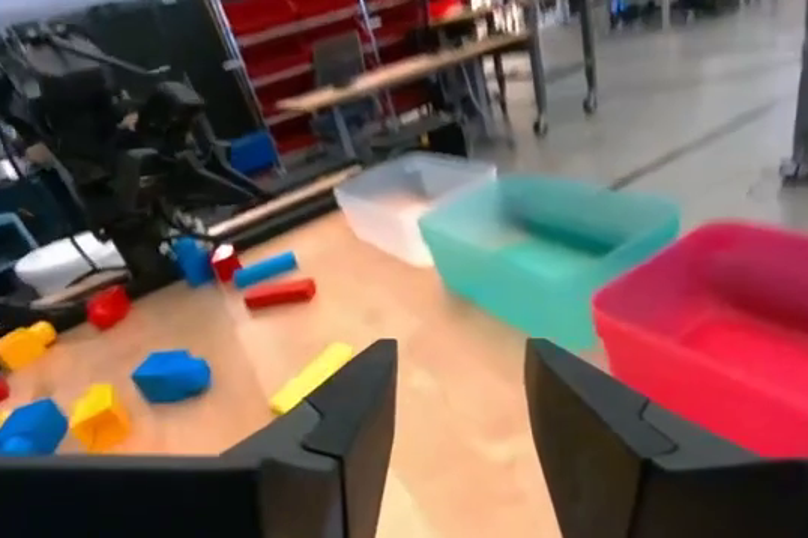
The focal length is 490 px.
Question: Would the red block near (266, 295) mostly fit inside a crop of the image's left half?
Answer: yes

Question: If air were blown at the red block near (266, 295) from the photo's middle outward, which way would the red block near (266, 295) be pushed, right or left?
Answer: left

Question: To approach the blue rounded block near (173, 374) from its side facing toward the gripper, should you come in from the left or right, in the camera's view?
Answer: right

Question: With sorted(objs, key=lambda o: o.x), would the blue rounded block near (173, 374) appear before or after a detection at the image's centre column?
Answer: before

